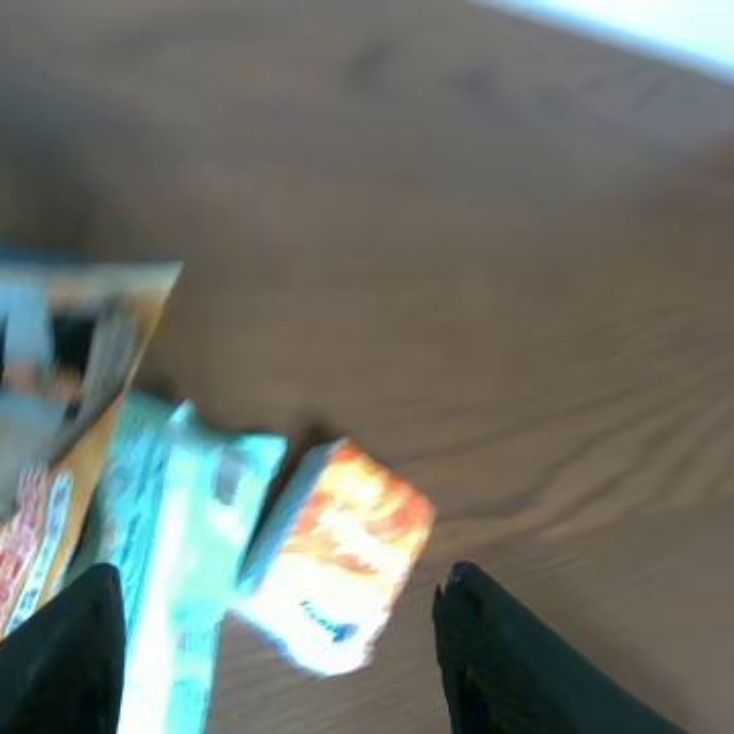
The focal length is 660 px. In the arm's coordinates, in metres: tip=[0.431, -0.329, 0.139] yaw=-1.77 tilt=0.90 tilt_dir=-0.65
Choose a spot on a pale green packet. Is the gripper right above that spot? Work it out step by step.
Pale green packet: at (186, 472)
Where the gripper would land: (52, 593)
Error right in the picture ~ 0.036 m
Error up in the picture ~ 0.041 m
Picture right, in the arm's axes = (cos(yaw), sin(yaw)) = (cos(-1.77), sin(-1.77)) = (-0.198, -0.980)
Picture up, in the arm's axes = (-sin(yaw), cos(yaw)) = (0.980, -0.198)
Move = error right * picture right + error up * picture up = 0.036 * (-0.198, -0.980) + 0.041 * (0.980, -0.198) = (0.033, -0.043) m
New position = tip + move = (0.431, -0.329) + (0.033, -0.043) = (0.464, -0.372) m
Length of the move = sqrt(0.033**2 + (-0.043)**2) = 0.054 m
Lined up (within 0.02 m)? 0.054 >= 0.02, so no
